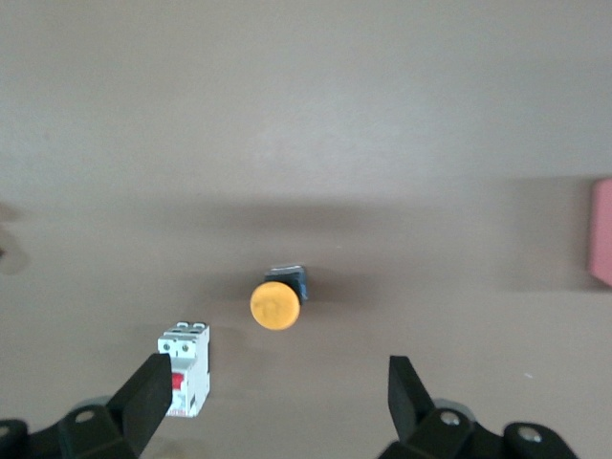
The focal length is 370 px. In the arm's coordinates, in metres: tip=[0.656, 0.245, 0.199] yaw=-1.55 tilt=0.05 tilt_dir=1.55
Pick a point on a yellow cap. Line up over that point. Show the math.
Yellow cap: at (274, 303)
Where the gripper would land: (305, 270)
Error right in the picture: about -0.020 m
Error up in the picture: about -0.012 m
Picture right, in the arm's axes = (cos(yaw), sin(yaw)) = (cos(-1.55), sin(-1.55)) = (0.021, -1.000)
Picture up, in the arm's axes = (-sin(yaw), cos(yaw)) = (1.000, 0.021)
Move = error right * picture right + error up * picture up = -0.020 * (0.021, -1.000) + (-0.012) * (1.000, 0.021) = (-0.012, 0.020) m
Target = tip + move = (0.656, 0.245) + (-0.012, 0.020) = (0.644, 0.265) m
Distance to move = sqrt((-0.012)^2 + 0.020^2) = 0.023 m
Lined up before moving (within 0.02 m)? 0.023 >= 0.02, so no
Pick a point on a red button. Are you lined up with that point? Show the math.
Red button: at (179, 380)
Where the gripper would land: (305, 270)
Error right in the picture: about -0.107 m
Error up in the picture: about -0.085 m
Picture right, in the arm's axes = (cos(yaw), sin(yaw)) = (cos(-1.55), sin(-1.55)) = (0.021, -1.000)
Picture up, in the arm's axes = (-sin(yaw), cos(yaw)) = (1.000, 0.021)
Move = error right * picture right + error up * picture up = -0.107 * (0.021, -1.000) + (-0.085) * (1.000, 0.021) = (-0.087, 0.105) m
Target = tip + move = (0.656, 0.245) + (-0.087, 0.105) = (0.569, 0.350) m
Distance to move = sqrt((-0.087)^2 + 0.105^2) = 0.136 m
Lined up (within 0.02 m)? 0.136 >= 0.02, so no
